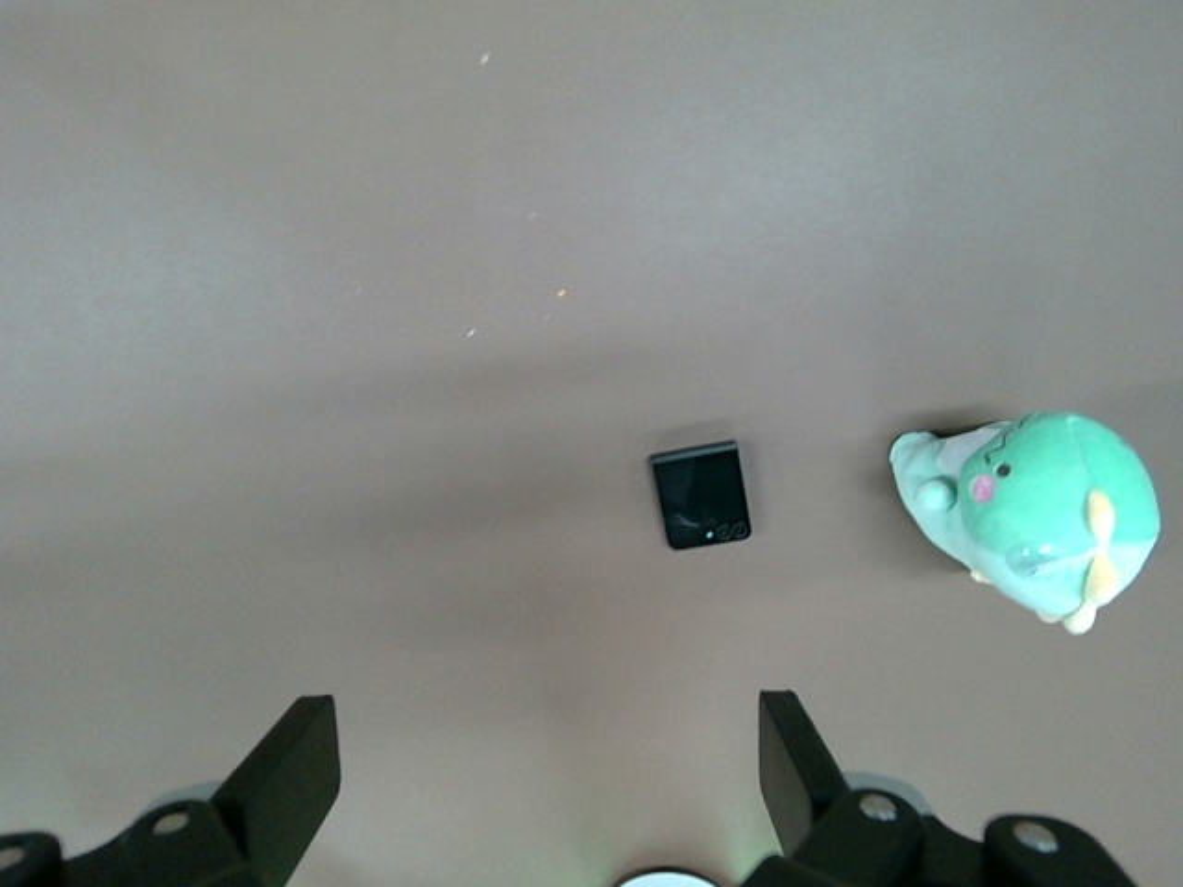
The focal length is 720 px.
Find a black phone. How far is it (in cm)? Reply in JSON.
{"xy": [699, 479], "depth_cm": 58.8}
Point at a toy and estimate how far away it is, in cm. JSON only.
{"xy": [1041, 499], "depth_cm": 41.0}
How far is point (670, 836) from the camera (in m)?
0.689
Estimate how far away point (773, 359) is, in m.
0.568
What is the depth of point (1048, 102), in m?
0.505
